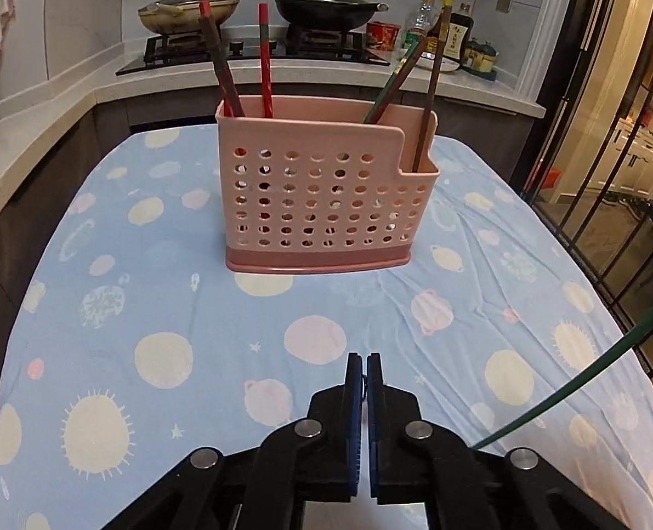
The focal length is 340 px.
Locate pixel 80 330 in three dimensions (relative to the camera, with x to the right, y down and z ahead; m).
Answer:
(-0.220, 0.055, 0.237)

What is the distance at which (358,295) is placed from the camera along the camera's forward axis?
302 millimetres

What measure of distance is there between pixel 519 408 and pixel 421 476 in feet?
0.745

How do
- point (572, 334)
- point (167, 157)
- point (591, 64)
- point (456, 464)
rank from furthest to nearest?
1. point (591, 64)
2. point (167, 157)
3. point (572, 334)
4. point (456, 464)

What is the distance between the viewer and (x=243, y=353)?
0.248 m

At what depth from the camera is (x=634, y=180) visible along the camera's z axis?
7.671 ft

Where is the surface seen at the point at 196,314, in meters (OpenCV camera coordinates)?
(-0.110, 0.041, 0.267)

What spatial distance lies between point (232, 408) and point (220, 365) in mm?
36

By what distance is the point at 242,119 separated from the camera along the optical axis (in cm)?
21.0

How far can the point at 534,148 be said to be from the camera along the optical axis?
3.256 feet

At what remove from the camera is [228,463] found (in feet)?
0.231

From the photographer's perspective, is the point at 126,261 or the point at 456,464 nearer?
the point at 456,464

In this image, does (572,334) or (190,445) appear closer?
(190,445)

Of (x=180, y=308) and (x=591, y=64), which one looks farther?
(x=591, y=64)

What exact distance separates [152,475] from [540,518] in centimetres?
22.4

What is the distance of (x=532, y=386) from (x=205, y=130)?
0.556 meters

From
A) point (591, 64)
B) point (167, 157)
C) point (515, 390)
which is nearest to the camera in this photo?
point (515, 390)

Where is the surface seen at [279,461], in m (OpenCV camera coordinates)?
(-0.012, 0.044, 0.066)

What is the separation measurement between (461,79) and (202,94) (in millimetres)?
751

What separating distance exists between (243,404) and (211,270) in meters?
0.135

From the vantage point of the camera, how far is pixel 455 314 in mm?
296

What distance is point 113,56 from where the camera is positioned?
0.865m

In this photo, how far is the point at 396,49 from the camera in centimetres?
112.0
